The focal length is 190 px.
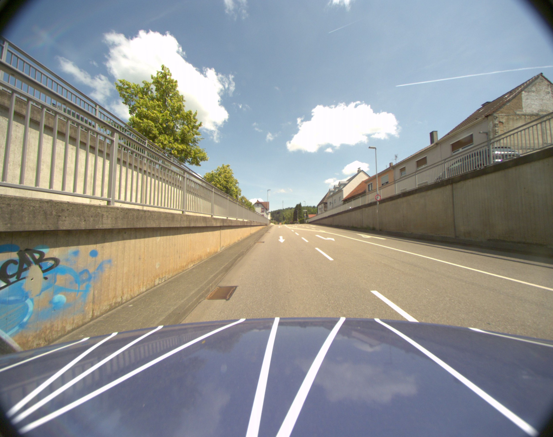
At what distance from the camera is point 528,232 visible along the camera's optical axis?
25.4 feet

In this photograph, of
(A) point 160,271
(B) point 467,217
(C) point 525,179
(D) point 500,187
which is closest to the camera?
(A) point 160,271

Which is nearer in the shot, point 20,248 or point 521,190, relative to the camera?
point 20,248

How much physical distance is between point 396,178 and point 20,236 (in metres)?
33.6

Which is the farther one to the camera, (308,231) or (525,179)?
(308,231)

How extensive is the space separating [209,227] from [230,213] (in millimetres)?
4018

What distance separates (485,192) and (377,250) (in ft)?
18.7

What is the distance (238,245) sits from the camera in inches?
463

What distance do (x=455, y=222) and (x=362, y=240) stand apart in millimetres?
5253

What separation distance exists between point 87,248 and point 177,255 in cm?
245

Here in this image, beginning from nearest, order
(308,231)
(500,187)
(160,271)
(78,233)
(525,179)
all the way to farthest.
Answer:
(78,233)
(160,271)
(525,179)
(500,187)
(308,231)

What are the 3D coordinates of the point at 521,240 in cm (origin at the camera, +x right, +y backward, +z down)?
(997, -793, 79)

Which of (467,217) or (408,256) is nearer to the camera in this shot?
(408,256)

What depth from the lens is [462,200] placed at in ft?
34.5

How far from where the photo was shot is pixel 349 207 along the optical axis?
2749cm

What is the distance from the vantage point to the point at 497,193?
8.80 meters

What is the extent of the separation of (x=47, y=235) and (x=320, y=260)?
7.47 metres

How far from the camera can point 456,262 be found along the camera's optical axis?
697cm

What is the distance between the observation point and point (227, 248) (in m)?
9.89

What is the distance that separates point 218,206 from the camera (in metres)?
8.81

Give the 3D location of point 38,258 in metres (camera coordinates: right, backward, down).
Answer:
(-2.64, -2.14, 0.41)

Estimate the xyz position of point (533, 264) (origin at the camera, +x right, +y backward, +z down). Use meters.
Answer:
(8.49, -6.43, 1.45)

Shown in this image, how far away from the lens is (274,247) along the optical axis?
38.5ft
